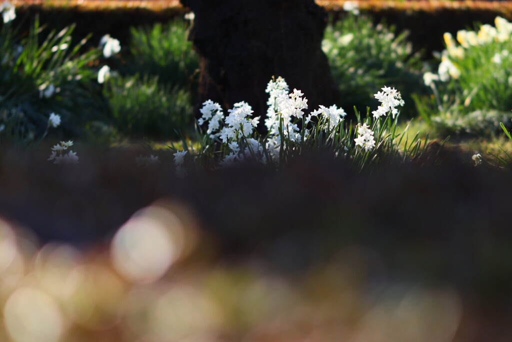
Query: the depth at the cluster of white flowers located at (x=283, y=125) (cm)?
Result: 215.1
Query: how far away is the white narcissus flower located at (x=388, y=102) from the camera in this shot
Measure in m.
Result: 2.166
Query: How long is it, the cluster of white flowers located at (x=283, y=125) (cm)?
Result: 55.2
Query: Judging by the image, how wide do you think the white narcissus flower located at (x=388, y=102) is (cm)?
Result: 8.3
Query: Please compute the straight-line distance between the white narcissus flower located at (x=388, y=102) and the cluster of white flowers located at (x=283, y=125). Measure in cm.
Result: 25.5
